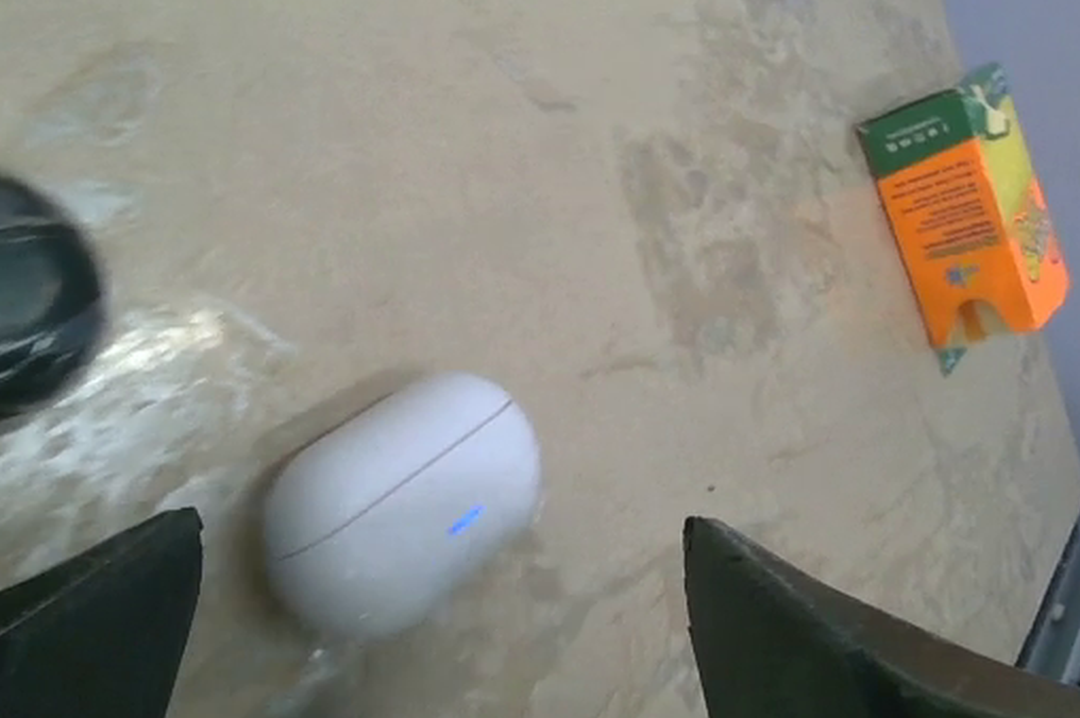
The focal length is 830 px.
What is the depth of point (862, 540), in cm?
32.4
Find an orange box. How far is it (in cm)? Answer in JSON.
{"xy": [966, 202], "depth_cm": 36.7}
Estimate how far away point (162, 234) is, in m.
0.159
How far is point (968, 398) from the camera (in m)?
0.427
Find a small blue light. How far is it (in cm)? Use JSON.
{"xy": [464, 519], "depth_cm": 16.8}
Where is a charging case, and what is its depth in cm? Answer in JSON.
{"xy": [402, 502], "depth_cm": 15.9}
